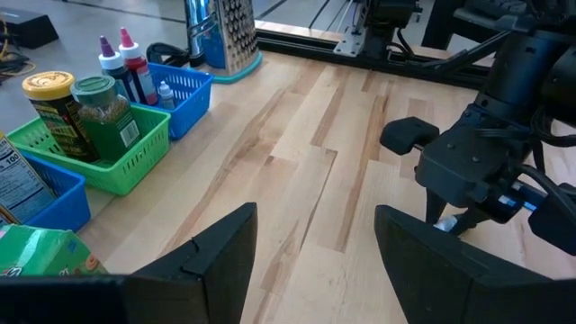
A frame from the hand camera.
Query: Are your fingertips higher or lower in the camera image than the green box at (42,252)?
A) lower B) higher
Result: B)
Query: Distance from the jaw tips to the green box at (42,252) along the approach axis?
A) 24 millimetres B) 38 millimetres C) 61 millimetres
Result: B)
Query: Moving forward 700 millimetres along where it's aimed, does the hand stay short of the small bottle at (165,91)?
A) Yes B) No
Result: B)
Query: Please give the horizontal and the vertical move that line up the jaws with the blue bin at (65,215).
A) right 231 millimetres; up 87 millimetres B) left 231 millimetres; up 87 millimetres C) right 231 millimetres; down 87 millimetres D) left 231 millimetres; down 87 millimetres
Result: D)
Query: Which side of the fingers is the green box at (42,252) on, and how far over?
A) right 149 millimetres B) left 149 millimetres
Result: B)
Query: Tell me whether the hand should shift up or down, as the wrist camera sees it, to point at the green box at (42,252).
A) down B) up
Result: A)
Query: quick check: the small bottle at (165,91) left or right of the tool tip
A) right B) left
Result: B)
